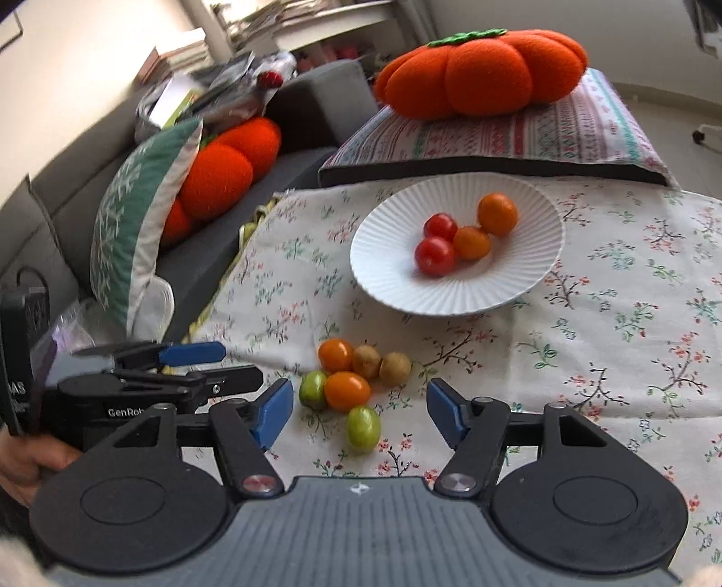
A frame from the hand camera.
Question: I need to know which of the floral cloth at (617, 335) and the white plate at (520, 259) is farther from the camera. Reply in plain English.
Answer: The white plate, by depth.

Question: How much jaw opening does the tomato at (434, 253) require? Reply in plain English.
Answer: Somewhere near 38 millimeters.

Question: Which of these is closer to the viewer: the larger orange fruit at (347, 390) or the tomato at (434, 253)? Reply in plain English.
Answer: The larger orange fruit is nearer.

